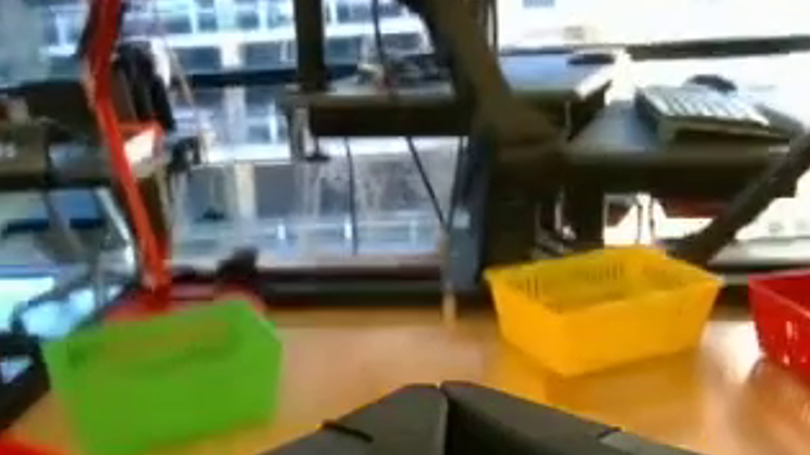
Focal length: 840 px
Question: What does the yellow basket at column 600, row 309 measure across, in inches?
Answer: 6.8 in.

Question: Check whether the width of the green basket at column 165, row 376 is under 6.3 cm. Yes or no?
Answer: No.

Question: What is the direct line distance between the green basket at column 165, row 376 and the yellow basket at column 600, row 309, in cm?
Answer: 31.4 cm.

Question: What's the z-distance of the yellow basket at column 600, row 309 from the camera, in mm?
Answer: 612 mm.

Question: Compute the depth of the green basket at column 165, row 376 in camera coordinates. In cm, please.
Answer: 55.3 cm.

